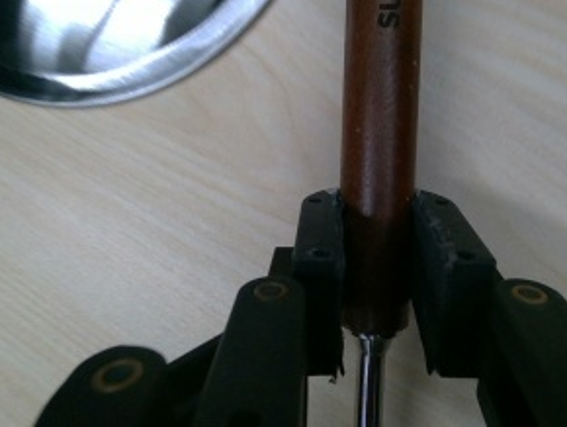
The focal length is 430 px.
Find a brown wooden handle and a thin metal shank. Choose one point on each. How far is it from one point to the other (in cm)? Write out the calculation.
Brown wooden handle: pixel (382, 143), depth ≈ 8.6 cm
Thin metal shank: pixel (368, 380), depth ≈ 8.8 cm
Difference across the image ≈ 4.9 cm
Depth difference = 8.8 - 8.6 = 0.2 cm
Straight-line distance = √(difference across the image² + depth difference²) = √(4.9² + 0.2²) = 4.9 cm
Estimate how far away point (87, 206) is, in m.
0.13
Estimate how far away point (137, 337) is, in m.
0.13
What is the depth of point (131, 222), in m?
0.13
